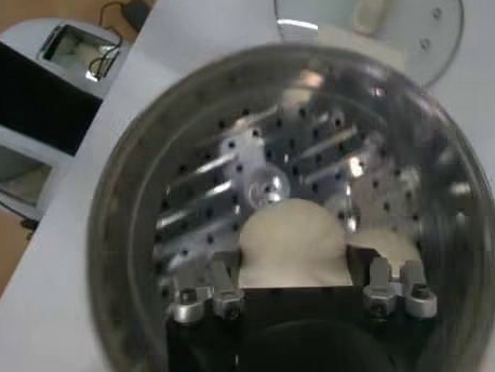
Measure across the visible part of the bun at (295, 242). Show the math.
True span ≈ 6.9 cm
Edges: (240, 244), (345, 242)
Apparent span = sqrt((345 - 240)^2 + (244 - 242)^2) = 105 px
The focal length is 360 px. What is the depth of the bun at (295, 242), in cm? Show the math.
Distance from the camera = focal length * true span / apparent span = 360 * 6.9 / 105 = 23.7 cm
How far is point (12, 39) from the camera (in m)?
1.01
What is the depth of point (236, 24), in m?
0.50
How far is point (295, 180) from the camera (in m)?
0.33
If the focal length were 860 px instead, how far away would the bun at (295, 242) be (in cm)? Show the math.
Distance from the camera = focal length * true span / apparent span = 860 * 6.9 / 105 = 56.5 cm
